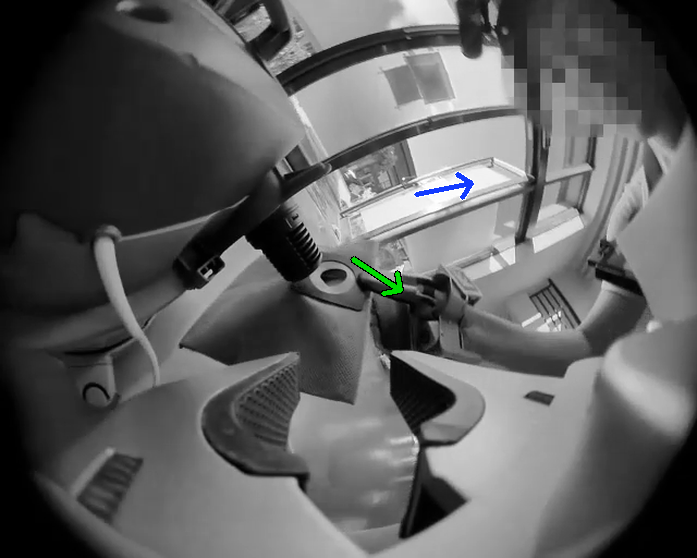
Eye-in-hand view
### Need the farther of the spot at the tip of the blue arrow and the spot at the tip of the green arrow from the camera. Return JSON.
{"answer": "spot at the tip of the blue arrow"}

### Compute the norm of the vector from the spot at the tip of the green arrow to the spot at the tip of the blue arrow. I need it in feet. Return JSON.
{"answer_ft": 7.0}

